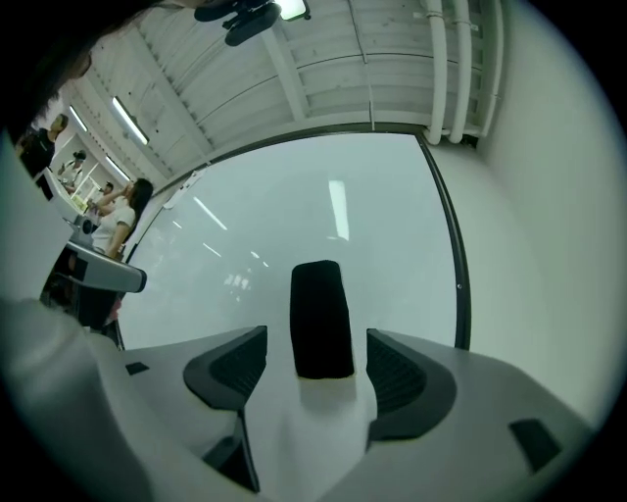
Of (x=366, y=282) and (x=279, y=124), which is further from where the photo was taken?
(x=279, y=124)

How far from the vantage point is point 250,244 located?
0.242 meters

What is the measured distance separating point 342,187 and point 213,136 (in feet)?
8.525

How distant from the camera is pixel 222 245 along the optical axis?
26.2cm

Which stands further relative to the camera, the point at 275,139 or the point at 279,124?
the point at 275,139

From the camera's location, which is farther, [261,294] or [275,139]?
[275,139]

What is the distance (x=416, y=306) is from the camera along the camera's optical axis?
13.6cm

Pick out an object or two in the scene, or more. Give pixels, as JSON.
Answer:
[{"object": "eraser", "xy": [320, 319]}]

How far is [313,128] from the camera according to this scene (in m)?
1.314

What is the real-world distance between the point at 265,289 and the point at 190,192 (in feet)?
2.191

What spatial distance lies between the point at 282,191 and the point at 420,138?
1.405ft

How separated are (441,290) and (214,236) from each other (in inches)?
15.81

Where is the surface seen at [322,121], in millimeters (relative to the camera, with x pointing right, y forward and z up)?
(74, 1091, 1225)

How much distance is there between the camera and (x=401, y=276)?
0.157 meters

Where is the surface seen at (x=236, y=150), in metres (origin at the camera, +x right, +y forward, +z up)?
(-1.085, 1.662, 1.433)

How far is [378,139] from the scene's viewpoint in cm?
33.9

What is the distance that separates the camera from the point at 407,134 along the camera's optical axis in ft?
1.088

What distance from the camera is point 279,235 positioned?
23.5cm
